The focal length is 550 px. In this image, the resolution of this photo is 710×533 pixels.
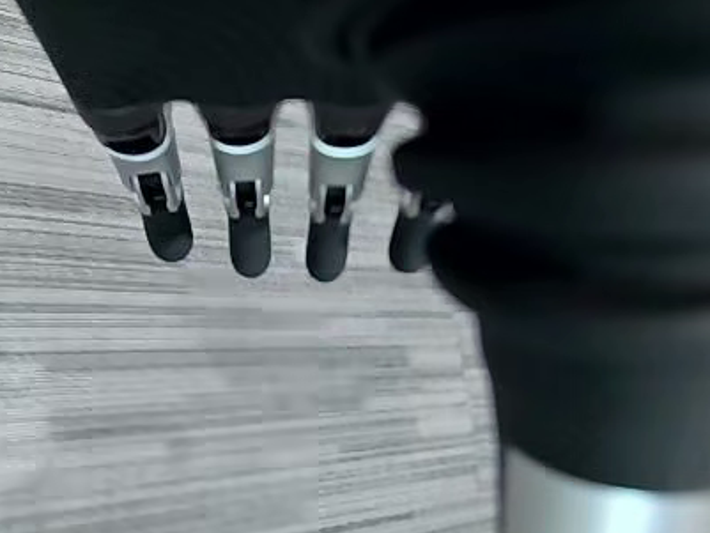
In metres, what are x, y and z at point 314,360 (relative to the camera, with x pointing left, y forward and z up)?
(0.050, 0.667, -0.115)

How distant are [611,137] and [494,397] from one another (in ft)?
0.11

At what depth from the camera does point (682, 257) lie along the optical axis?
0.05 m

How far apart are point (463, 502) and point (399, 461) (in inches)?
4.69

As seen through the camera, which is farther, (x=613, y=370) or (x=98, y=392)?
(x=98, y=392)

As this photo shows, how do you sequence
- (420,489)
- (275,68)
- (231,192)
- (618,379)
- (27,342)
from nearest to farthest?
(618,379) < (275,68) < (231,192) < (27,342) < (420,489)

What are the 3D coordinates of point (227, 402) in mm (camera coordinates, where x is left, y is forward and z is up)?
(144, 601, -153)

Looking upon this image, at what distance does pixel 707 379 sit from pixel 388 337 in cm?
67.7

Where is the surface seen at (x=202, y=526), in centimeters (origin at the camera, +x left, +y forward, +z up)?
(16.4, 55.4, -27.9)

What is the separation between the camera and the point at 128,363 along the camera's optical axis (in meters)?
0.56

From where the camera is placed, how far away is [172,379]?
0.58 metres

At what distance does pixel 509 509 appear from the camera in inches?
2.83

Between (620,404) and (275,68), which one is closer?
(620,404)

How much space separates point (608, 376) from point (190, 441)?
0.58 m

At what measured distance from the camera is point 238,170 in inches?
6.42

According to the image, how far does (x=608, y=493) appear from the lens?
61 millimetres

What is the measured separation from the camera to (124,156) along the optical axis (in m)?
0.14

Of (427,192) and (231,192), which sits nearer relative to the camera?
(427,192)

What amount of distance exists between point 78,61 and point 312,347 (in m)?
0.59

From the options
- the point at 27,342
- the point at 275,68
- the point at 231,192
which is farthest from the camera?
the point at 27,342

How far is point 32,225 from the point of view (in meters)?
0.56

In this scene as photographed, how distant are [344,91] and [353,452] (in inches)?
24.87

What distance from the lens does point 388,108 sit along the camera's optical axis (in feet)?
0.41
